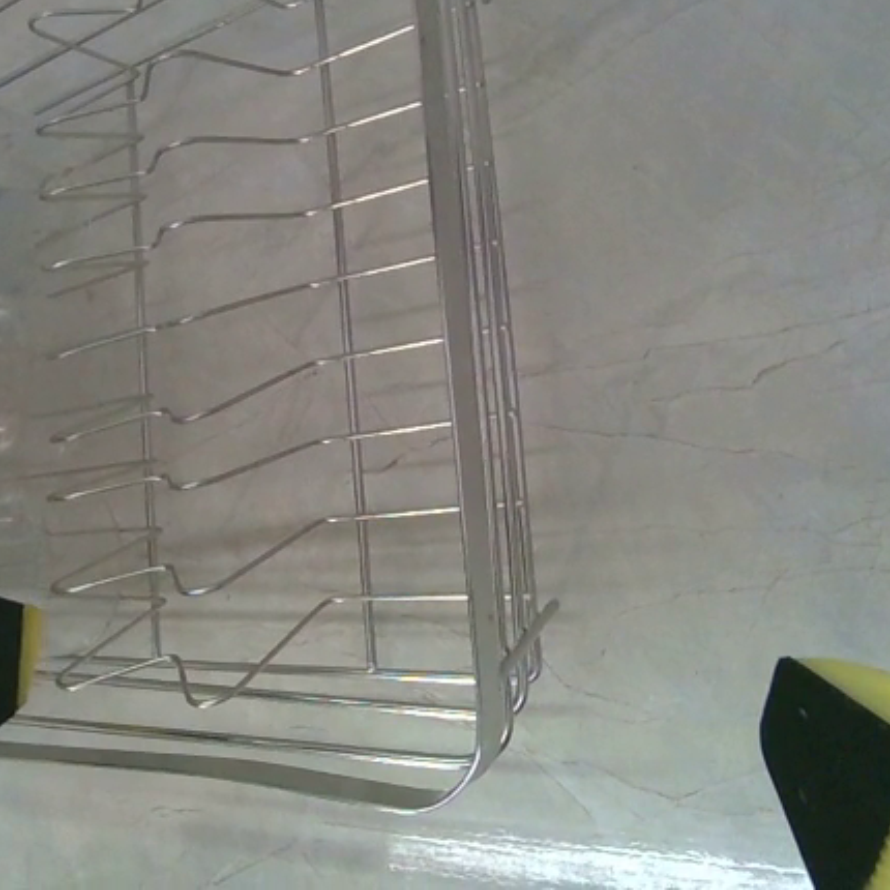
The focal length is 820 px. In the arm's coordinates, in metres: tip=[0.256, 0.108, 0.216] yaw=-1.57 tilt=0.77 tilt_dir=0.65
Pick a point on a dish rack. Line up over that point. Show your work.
Dish rack: at (280, 475)
Going straight down, the gripper lands at: (679, 567)
Offset right in the picture ≈ -0.162 m
Offset up in the picture ≈ 0.035 m
Picture right, in the arm's axes = (cos(yaw), sin(yaw)) = (cos(-1.57), sin(-1.57)) = (0.001, -1.000)
Picture up, in the arm's axes = (-sin(yaw), cos(yaw)) = (1.000, 0.001)
Move = offset right * picture right + offset up * picture up = -0.162 * (0.001, -1.000) + 0.035 * (1.000, 0.001) = (0.035, 0.162) m
New position = tip + move = (0.256, 0.108) + (0.035, 0.162) = (0.291, 0.270) m
Distance to move = sqrt(0.035^2 + 0.162^2) = 0.166 m
Lined up before the move (within 0.02 m)? 0.166 >= 0.02, so no
